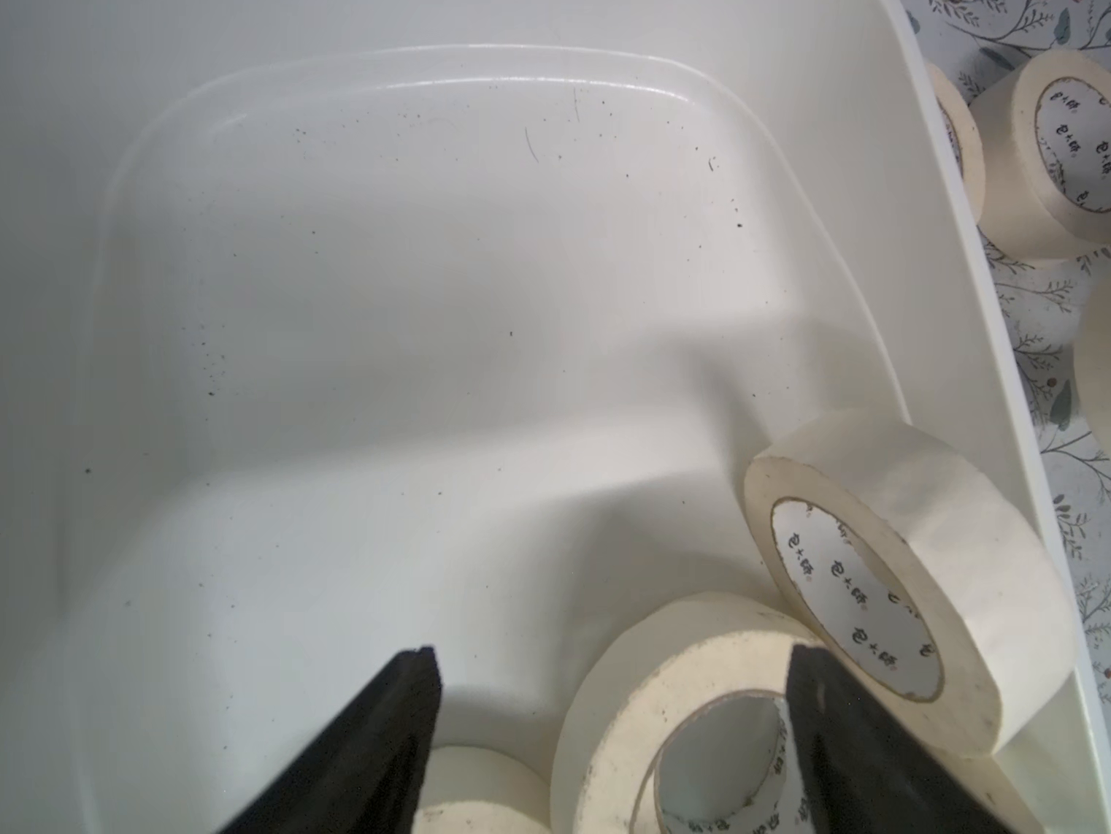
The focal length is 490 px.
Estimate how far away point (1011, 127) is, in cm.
28.4
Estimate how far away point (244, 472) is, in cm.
19.3
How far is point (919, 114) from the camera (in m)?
0.195
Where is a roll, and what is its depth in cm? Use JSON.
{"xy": [1057, 120], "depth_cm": 32.4}
